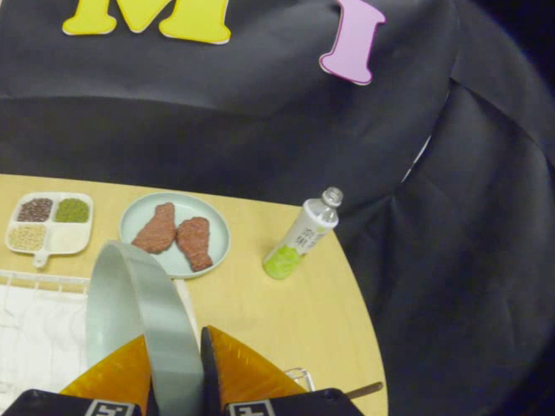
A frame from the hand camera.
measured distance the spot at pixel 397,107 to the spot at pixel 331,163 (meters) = 0.311
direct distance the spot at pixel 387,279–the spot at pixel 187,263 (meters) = 0.789
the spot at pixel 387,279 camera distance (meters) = 0.928
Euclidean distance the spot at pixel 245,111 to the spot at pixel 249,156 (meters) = 0.146
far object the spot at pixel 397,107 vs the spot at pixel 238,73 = spot at pixel 397,107
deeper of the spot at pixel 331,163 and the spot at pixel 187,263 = spot at pixel 331,163
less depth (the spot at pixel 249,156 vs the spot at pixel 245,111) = spot at pixel 245,111
